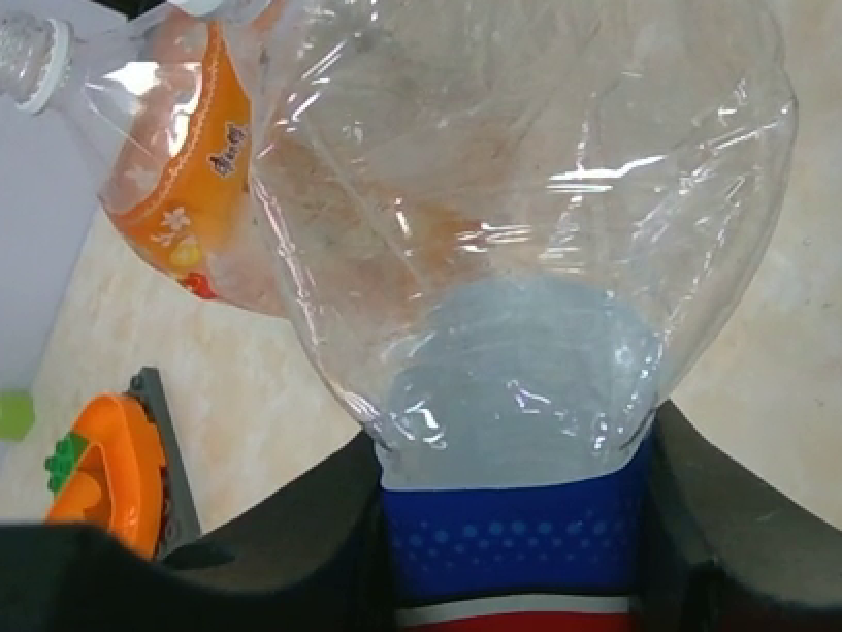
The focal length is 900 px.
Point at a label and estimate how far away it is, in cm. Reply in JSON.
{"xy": [519, 624], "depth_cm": 8.8}
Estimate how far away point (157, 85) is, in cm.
29.0
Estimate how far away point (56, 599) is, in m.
0.032
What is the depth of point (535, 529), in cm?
8.7
